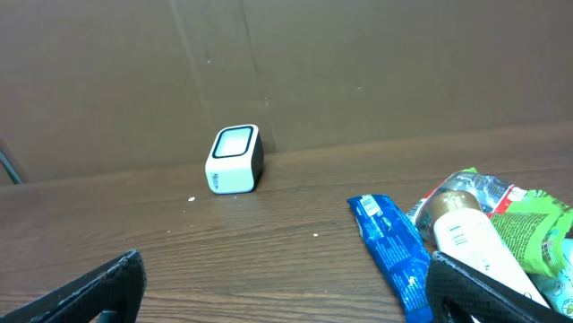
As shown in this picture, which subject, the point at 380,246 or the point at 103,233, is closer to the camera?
the point at 380,246

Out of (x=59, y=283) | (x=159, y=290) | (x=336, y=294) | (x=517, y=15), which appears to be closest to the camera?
(x=336, y=294)

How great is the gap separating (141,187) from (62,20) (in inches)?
15.71

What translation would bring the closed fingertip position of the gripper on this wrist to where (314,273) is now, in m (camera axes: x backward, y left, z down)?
(-0.234, -0.035, 0.093)

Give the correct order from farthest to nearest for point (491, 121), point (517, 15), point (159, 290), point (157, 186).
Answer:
point (157, 186), point (491, 121), point (517, 15), point (159, 290)

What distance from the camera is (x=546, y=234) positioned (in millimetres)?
243

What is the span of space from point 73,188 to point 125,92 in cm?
28.8

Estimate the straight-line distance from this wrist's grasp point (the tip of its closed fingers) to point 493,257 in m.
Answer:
0.22

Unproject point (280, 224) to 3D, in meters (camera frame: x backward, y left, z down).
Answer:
(-0.422, 0.005, 0.094)

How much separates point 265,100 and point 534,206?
47.1 cm

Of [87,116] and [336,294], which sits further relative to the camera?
[87,116]

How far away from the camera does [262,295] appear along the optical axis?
316 mm

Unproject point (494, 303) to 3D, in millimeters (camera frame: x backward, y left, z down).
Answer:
(-64, -47, 32)

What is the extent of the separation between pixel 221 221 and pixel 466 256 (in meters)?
0.34

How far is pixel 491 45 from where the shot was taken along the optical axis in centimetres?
49.2

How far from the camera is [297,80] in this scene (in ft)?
1.92

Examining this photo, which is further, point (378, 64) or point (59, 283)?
point (378, 64)

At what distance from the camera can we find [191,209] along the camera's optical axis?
514 mm

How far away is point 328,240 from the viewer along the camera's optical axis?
0.37 meters

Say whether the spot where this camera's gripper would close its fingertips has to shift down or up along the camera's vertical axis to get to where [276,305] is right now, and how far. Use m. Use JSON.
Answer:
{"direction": "down", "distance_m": 0.116}

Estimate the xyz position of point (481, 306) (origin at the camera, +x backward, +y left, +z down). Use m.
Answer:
(-0.069, -0.047, 0.035)

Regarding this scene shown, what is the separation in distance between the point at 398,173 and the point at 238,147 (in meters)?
0.28

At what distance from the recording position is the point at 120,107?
69.3cm

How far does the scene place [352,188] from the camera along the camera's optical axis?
1.527ft

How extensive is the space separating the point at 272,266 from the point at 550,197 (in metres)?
0.30

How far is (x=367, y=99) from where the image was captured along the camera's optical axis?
0.57m

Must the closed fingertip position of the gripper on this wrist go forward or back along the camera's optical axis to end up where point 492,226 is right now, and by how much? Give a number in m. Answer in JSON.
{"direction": "forward", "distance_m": 0.163}
